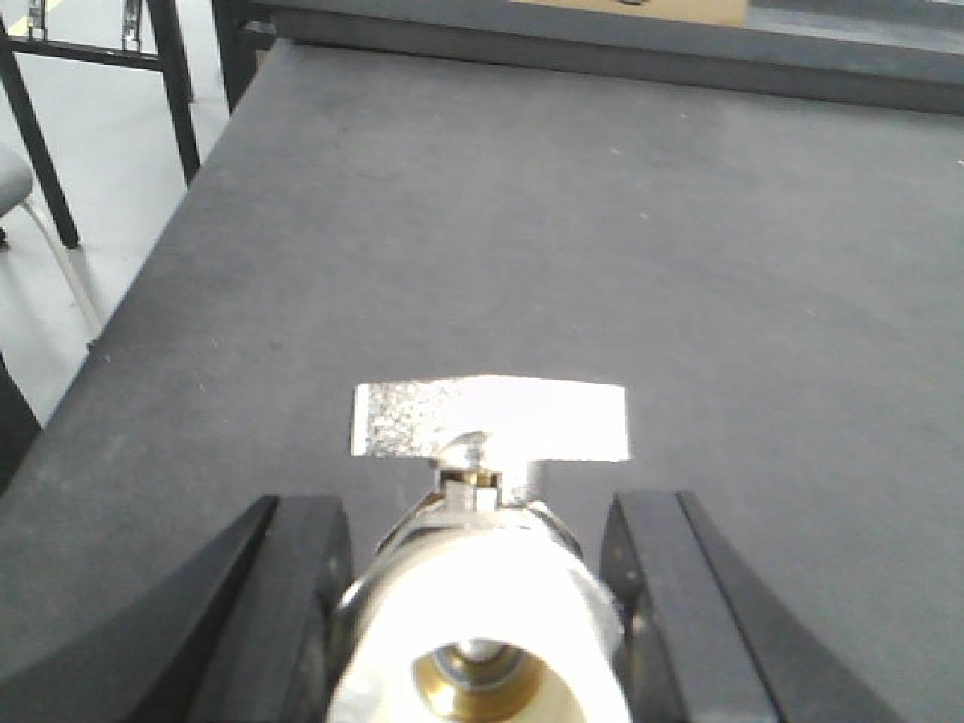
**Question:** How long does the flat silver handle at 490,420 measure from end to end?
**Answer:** 4.9 centimeters end to end.

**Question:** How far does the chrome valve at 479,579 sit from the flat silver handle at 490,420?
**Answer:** It comes to 3.2 centimeters.

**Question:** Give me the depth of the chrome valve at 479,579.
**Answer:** Around 9.5 centimeters.

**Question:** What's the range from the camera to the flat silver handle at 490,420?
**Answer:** Estimated at 12.2 centimeters.

